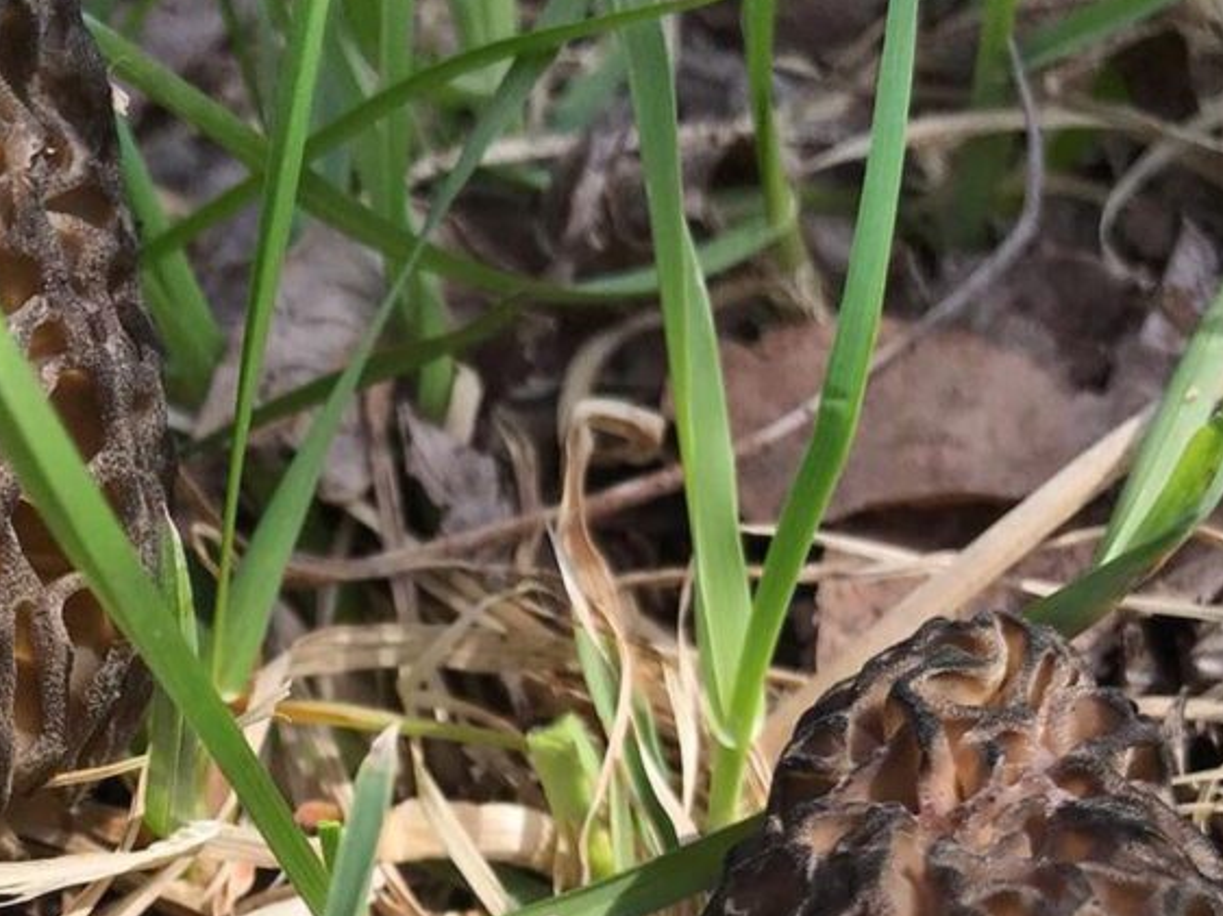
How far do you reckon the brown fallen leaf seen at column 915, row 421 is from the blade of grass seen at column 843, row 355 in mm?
Around 55 millimeters
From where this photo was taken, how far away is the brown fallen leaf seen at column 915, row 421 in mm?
Around 272 millimeters
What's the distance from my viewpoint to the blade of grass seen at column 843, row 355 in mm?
Around 219 millimeters
